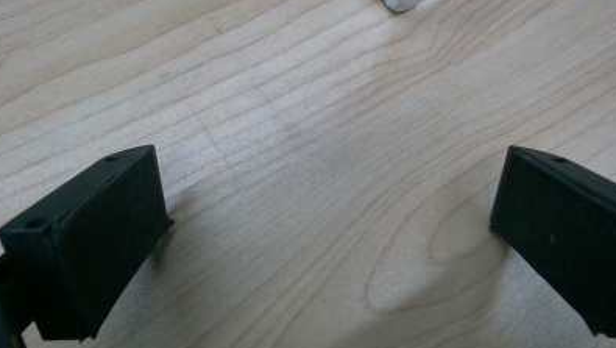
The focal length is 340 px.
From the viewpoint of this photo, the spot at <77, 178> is 66 mm away.
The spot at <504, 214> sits 85 mm from the camera.
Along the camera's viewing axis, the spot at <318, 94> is 114 mm out.
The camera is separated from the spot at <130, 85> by 114 mm.
